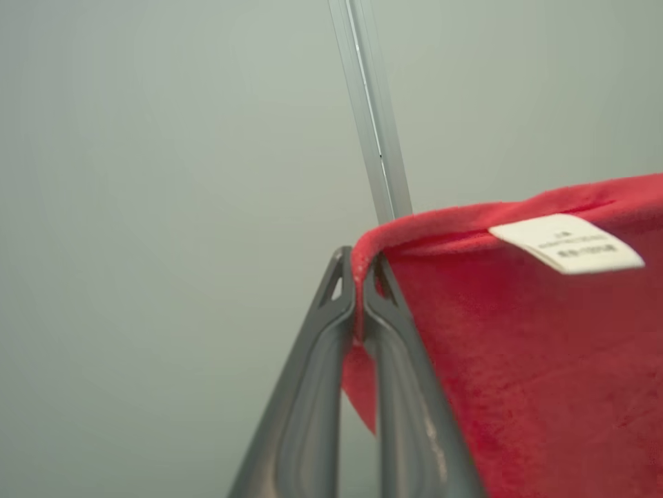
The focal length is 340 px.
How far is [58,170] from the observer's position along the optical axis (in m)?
0.548

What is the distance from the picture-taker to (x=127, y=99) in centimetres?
55.0

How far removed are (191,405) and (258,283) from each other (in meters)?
0.260

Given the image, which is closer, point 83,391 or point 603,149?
point 83,391

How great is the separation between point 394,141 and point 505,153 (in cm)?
23.8

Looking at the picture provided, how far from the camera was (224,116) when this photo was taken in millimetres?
576

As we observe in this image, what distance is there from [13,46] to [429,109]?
0.704 metres

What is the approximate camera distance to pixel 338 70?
0.594m

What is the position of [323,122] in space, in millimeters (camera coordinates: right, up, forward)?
(-14, 227, 602)

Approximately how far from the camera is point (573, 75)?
666 millimetres

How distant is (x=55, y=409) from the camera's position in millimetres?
601

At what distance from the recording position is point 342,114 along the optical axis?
605 mm

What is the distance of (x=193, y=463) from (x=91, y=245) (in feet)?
1.454

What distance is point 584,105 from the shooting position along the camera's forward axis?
679mm

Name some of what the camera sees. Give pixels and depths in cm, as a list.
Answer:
- pale wall (112, 207): 56.9 cm

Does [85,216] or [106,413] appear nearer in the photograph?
[85,216]

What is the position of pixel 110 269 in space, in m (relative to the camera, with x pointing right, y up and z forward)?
(-0.373, -0.034, 0.582)
